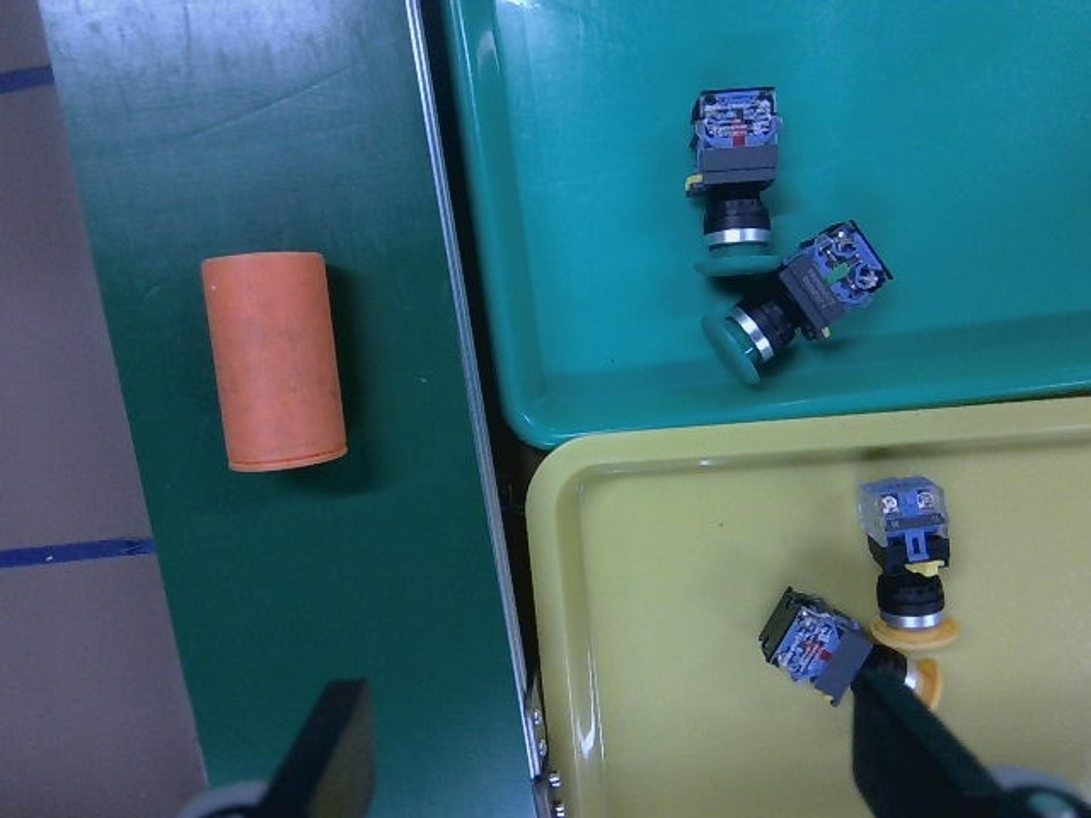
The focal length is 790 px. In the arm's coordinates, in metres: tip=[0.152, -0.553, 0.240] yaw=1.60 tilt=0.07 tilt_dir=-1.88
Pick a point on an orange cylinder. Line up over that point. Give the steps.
Orange cylinder: at (266, 299)
Spot straight below the gripper: (607, 483)
Offset right in the picture ≈ -0.124 m
Offset up in the picture ≈ 0.090 m
Picture right, in the arm's axes = (cos(yaw), sin(yaw)) = (cos(1.60), sin(1.60)) = (-0.029, 1.000)
Picture up, in the arm's axes = (-sin(yaw), cos(yaw)) = (-1.000, -0.029)
Move = offset right × picture right + offset up × picture up = -0.124 × (-0.029, 1.000) + 0.090 × (-1.000, -0.029) = (-0.086, -0.127) m
New position = tip + move = (0.152, -0.553) + (-0.086, -0.127) = (0.066, -0.680) m
Length of the move = √((-0.086)² + (-0.127)²) = 0.153 m
Lined up to begin with (within 0.02 m)? 0.153 ≥ 0.02, so no
